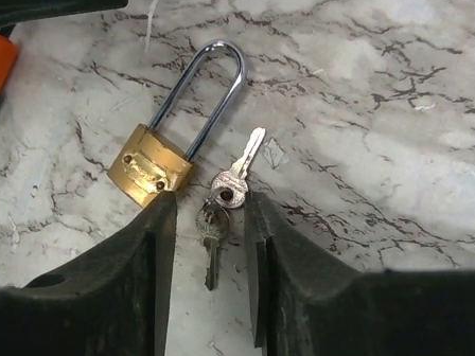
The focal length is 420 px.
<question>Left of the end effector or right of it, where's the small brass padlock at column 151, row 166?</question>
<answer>left</answer>
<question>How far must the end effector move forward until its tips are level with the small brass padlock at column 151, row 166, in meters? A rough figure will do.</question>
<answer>roughly 0.02 meters</answer>
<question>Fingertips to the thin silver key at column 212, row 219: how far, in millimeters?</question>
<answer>roughly 18 millimeters</answer>
